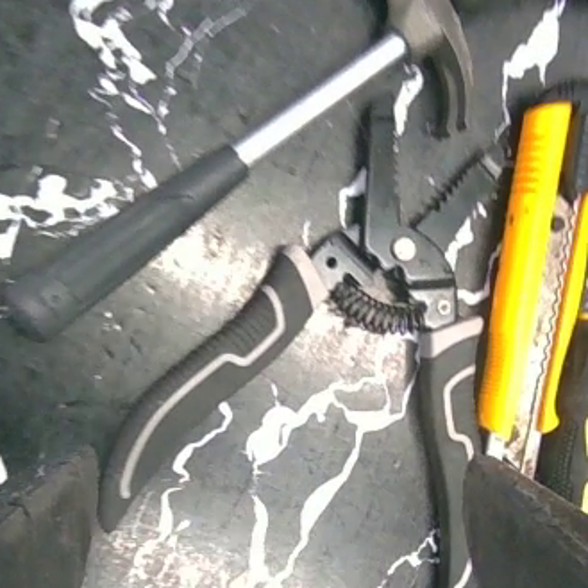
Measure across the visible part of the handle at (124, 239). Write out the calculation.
Actual size ≈ 8.1 cm
Edges: (15, 323), (237, 154)
Size in the image = √((237 - 15)² + (323 - 154)²) = 279 px
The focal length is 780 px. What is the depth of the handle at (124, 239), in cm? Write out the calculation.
Distance = focal length · actual size / size in the image = 780 · 8.1 / 279 = 22.6 cm
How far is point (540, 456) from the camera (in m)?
0.265
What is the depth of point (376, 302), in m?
0.253
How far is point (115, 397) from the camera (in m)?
0.237
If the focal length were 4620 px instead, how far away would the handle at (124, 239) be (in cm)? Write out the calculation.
Distance = focal length · actual size / size in the image = 4620 · 8.1 / 279 = 134.1 cm
